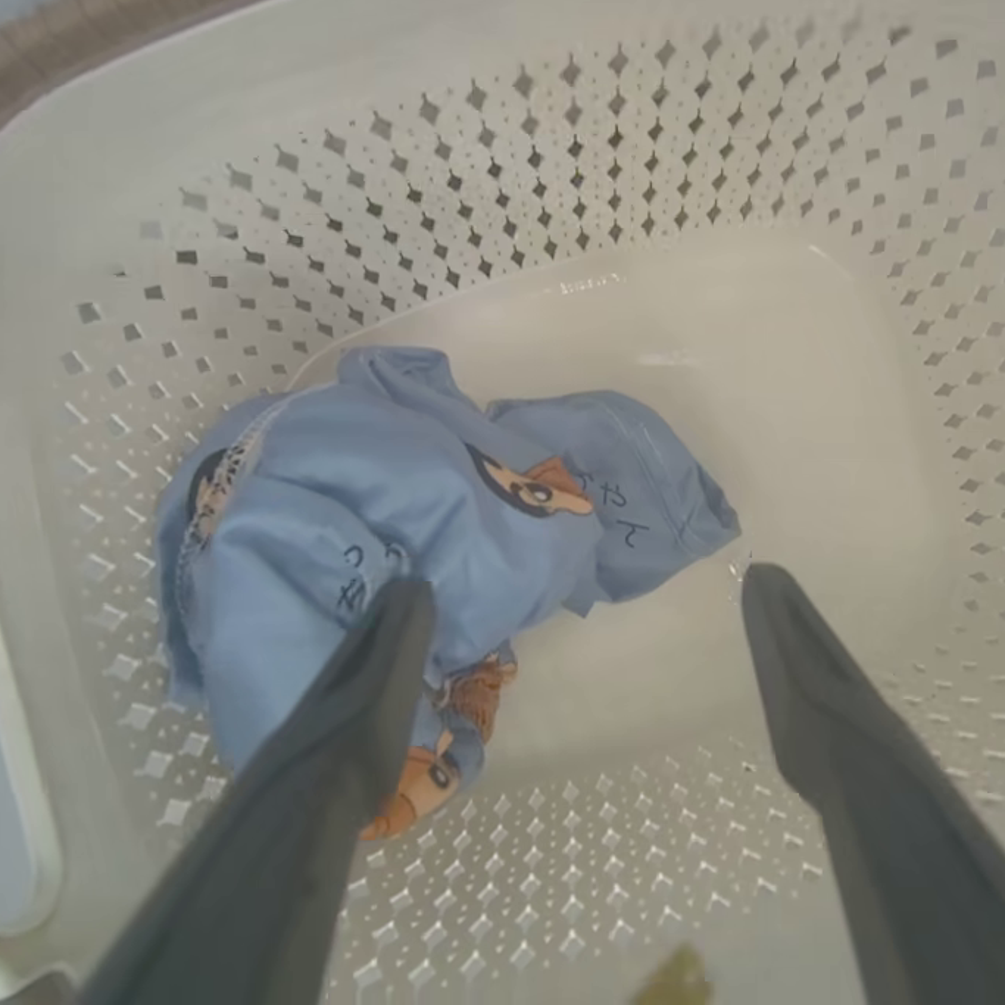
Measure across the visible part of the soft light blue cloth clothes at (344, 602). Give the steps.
Real size ≈ 14.5 cm
Endpoints: (211, 727), (564, 396)
Size in pixels = √((564 - 211)² + (727 - 396)²) = 484 px
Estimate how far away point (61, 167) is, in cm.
15.2
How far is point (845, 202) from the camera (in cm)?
25.4
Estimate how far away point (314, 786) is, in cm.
7.3
